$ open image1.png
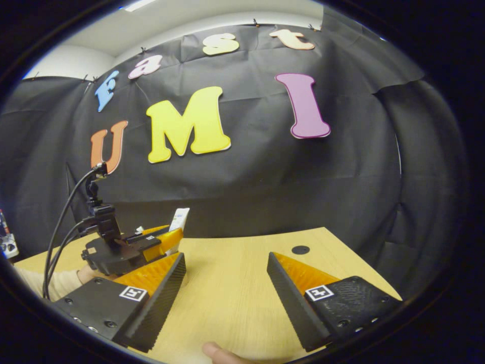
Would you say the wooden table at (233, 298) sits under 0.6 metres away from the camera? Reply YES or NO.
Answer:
YES
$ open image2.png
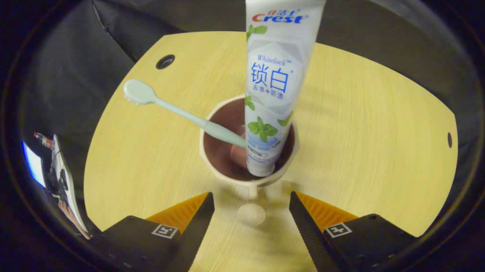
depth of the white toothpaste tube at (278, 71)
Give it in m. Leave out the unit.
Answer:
0.076
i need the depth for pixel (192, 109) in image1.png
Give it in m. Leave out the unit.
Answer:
0.555
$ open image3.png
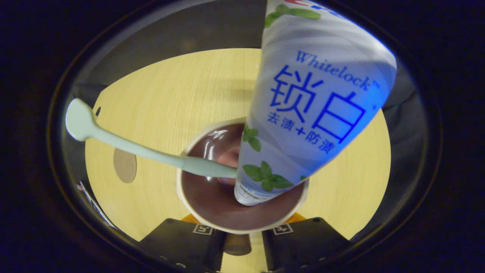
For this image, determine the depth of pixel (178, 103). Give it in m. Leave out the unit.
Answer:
0.176
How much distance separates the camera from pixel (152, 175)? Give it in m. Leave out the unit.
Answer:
0.150
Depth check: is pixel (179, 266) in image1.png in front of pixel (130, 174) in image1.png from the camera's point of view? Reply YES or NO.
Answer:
YES
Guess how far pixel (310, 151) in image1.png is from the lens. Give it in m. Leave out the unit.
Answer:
0.507
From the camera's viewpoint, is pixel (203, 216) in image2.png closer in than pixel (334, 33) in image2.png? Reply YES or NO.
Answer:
YES
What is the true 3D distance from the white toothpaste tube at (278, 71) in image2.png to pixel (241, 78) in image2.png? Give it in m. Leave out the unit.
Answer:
0.200
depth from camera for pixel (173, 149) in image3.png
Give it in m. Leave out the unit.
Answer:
0.161
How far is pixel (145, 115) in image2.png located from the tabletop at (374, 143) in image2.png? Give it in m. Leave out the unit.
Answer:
0.437
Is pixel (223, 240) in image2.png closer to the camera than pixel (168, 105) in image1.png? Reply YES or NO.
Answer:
YES
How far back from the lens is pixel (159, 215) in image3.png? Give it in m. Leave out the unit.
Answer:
0.134
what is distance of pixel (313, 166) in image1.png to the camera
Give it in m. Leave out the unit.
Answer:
0.514
